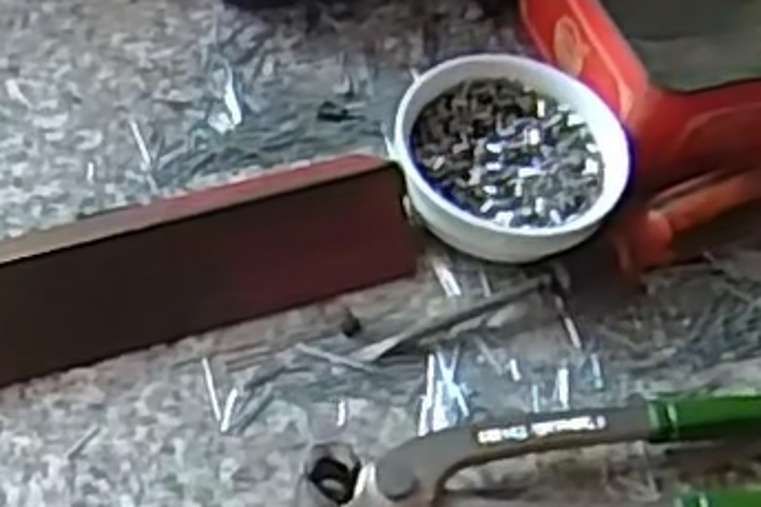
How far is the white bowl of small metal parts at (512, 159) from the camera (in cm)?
41.8
